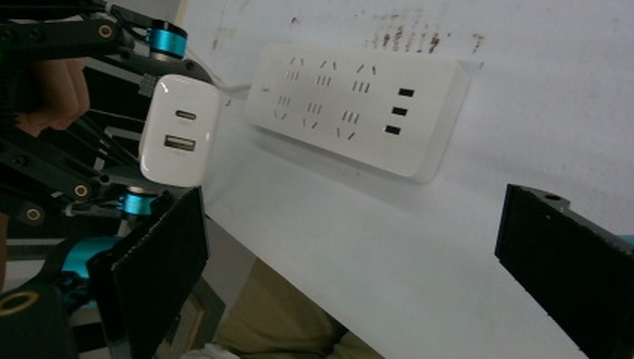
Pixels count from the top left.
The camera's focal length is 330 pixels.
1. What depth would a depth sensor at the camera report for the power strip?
Approximately 0.256 m
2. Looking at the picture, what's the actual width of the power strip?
Approximately 0.085 m
